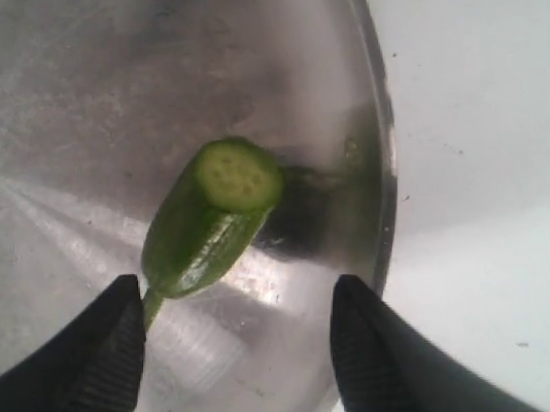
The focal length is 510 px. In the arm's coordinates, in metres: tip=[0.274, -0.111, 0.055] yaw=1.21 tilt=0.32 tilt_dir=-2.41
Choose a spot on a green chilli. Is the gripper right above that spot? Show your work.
Green chilli: pixel (213, 215)
Spot straight below the gripper: (267, 262)
Gap right in the image ≈ -0.012 m
Gap up in the image ≈ 0.018 m
Image right, in the arm's axes = (cos(yaw), sin(yaw)) = (cos(1.21), sin(1.21)) = (0.353, 0.936)
Image up, in the arm's axes = (-sin(yaw), cos(yaw)) = (-0.936, 0.353)
Move = gap right * image right + gap up * image up = -0.012 * (0.353, 0.936) + 0.018 * (-0.936, 0.353) = (-0.021, -0.005) m
Goal = tip + move = (0.274, -0.111) + (-0.021, -0.005) = (0.253, -0.116) m
Length of the move = sqrt((-0.021)^2 + (-0.005)^2) = 0.022 m
Lined up (within 0.02 m)? 0.022 >= 0.02, so no
